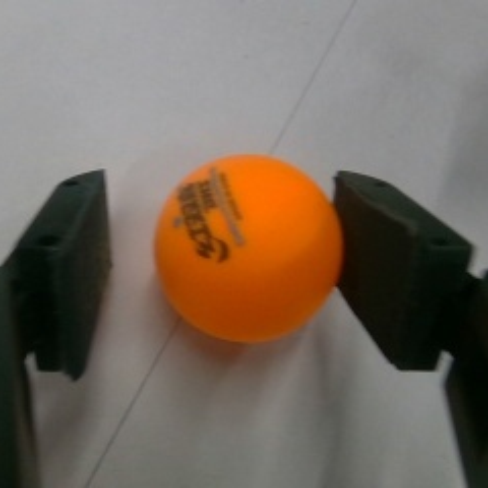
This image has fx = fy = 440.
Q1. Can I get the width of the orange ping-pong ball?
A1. The orange ping-pong ball: about 0.036 meters.

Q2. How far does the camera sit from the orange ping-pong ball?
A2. That's 0.079 meters.

